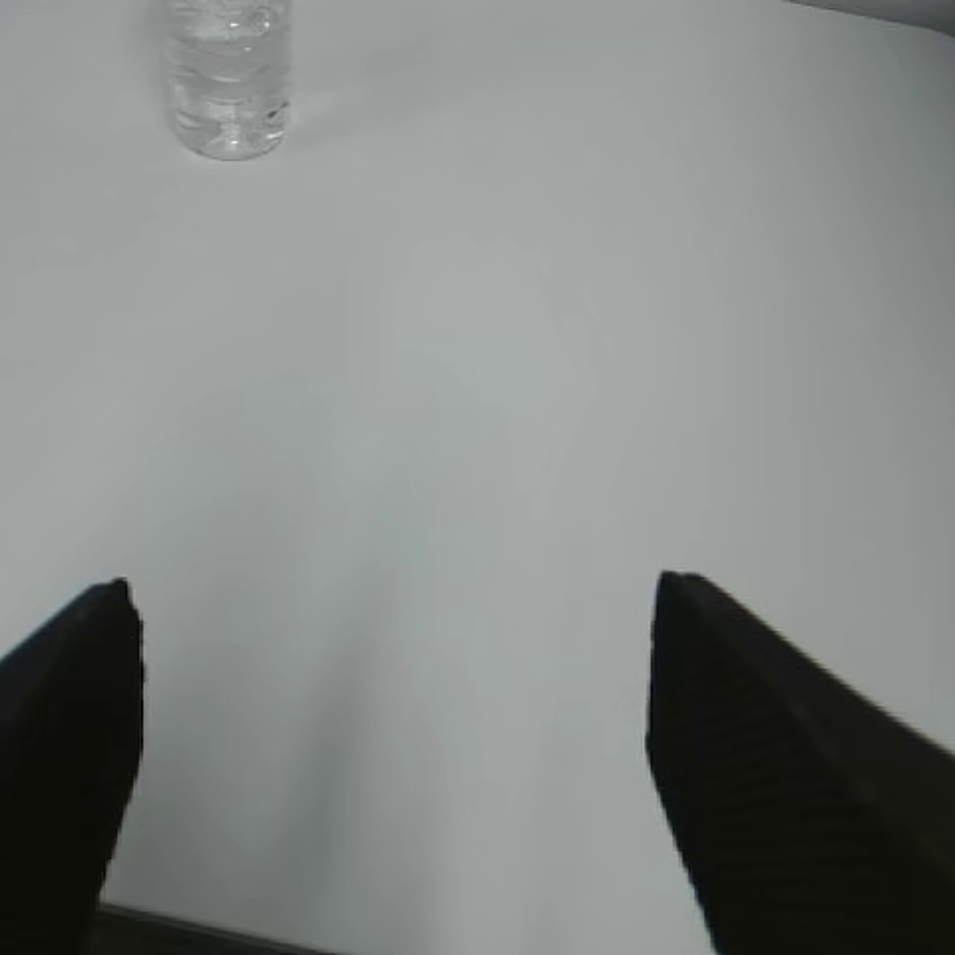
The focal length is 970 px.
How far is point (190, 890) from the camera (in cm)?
30.7
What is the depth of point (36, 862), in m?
0.091
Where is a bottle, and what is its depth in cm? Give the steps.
Location: (227, 48)
Endpoints: (168, 79), (287, 79)
Size in pixels = 287 - 168 = 119 px
Real size ~ 5.7 cm
Distance = focal length * real size / size in pixels = 970 * 5.7 / 119 = 46.5 cm
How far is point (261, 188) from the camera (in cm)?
48.9
